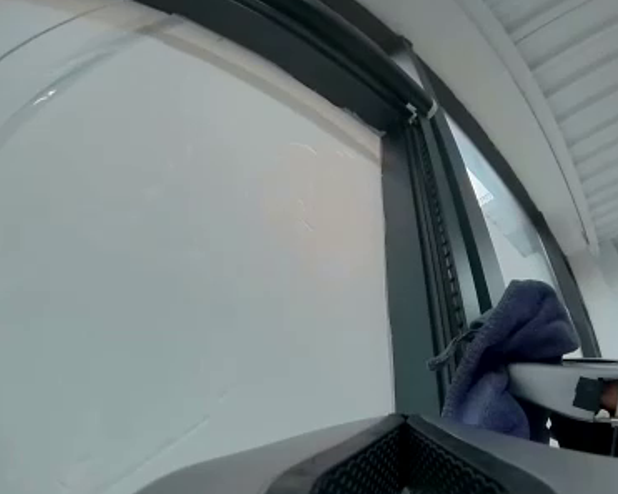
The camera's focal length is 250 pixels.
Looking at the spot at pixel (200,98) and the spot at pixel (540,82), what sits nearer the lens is the spot at pixel (200,98).
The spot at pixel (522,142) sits 115.4 centimetres from the camera.
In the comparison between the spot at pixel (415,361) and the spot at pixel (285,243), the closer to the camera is the spot at pixel (415,361).
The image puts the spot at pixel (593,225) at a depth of 146.8 centimetres.
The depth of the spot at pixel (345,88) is 38.2 centimetres.
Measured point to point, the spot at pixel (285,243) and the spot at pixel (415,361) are 15.8 centimetres apart.
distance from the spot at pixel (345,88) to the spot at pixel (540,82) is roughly 148.3 centimetres
